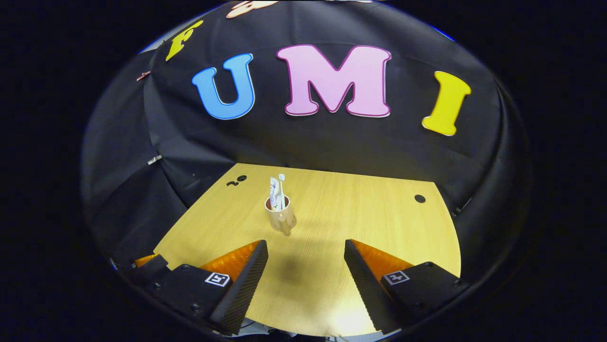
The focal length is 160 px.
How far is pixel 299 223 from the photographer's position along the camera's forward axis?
49.5 cm

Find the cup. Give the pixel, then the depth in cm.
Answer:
(280, 216), 43.1 cm

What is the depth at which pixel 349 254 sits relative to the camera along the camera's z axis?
0.12 metres

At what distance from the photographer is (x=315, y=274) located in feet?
1.10

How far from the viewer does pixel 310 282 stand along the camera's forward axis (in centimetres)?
31.4

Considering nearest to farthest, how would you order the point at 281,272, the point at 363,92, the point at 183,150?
1. the point at 281,272
2. the point at 363,92
3. the point at 183,150

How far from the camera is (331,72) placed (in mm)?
362

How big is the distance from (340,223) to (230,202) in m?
0.46

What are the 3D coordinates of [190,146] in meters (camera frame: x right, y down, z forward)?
(-0.660, -0.193, 0.691)

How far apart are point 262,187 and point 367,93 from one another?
0.60 m

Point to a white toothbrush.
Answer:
[282,187]

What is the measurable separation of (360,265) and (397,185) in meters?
0.63

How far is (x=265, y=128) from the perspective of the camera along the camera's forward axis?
0.58 meters

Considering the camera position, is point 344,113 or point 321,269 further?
point 344,113

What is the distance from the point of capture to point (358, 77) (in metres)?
0.36

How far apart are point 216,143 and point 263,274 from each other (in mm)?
713

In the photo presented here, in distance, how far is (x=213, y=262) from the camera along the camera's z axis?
8.8cm

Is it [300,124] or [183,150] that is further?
[183,150]

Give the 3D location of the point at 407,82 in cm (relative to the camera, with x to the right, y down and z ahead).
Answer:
(33.4, -34.0, 31.7)
